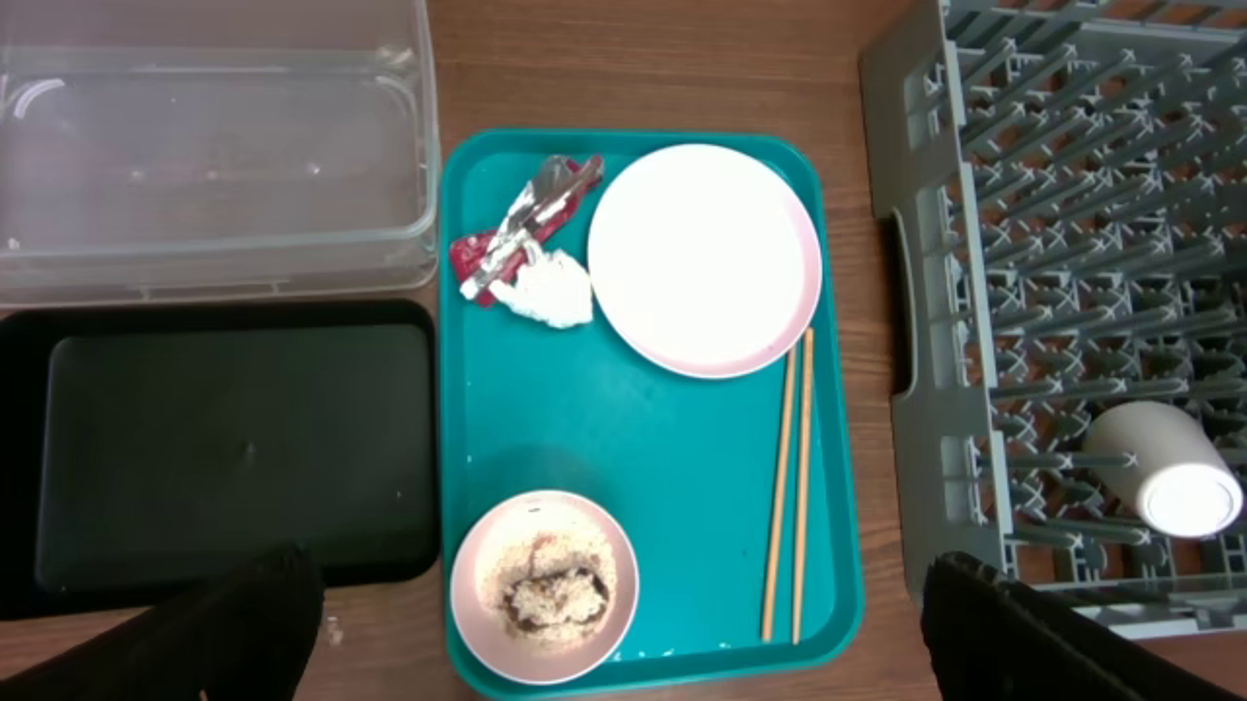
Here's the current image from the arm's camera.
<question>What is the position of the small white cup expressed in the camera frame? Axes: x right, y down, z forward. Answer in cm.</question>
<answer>37.2, 9.1, 42.0</answer>
